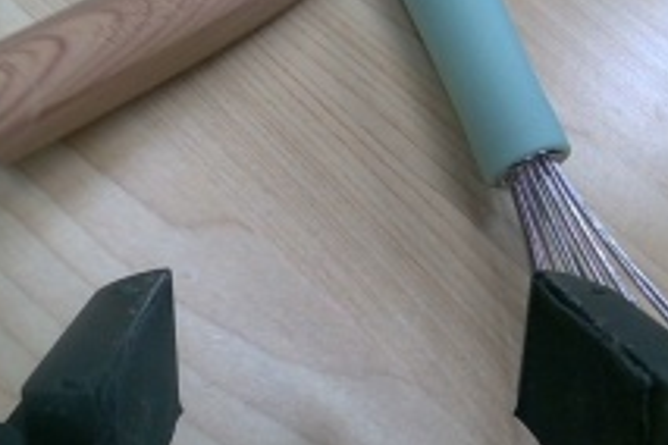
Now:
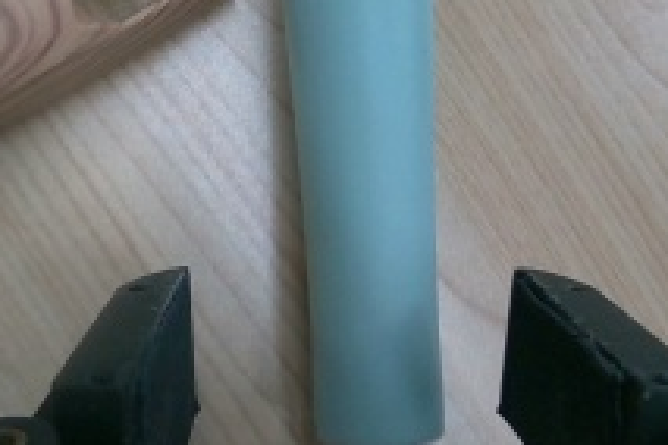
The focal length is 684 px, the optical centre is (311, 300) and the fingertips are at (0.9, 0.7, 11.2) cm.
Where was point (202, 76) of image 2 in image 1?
[342, 10]
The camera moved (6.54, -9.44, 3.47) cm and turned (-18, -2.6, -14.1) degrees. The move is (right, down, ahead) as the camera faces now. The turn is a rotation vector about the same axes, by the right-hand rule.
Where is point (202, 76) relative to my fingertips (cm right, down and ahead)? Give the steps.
Same point in image 1: (342, 10)
Lens distortion: small
With the camera's turn undone = (342, 10) rotated by (18, 2.6, 14.1) degrees = (499, -268)
Parallax in y = -268 - 76 = -344 px
Pixels from centre = -268 - 300 = -568 px
Depth = (focal length · move down - pixels from centre · move ahead) / parallax = (684 · (-9.44) - (-568) · 3.47) / (-344) = (-6456.96 - (-1970.96)) / (-344) = -4486 / (-344) = 13.0 cm
Right of the camera = (x - centre x) · depth / focal length = (202 - 311) · 13.0 / 684 = -2.1 cm
Down from the camera = (y - centre y) · depth / focal length = (76 - 300) · 13.0 / 684 = -4.3 cm
From the fingertips = (right, down, depth) - fingertips = (-2.1, -4.3, 13.0) - (0.9, 0.7, 11.2) = (-3.0, -5.0, 1.8) cm
Between the fingers? no
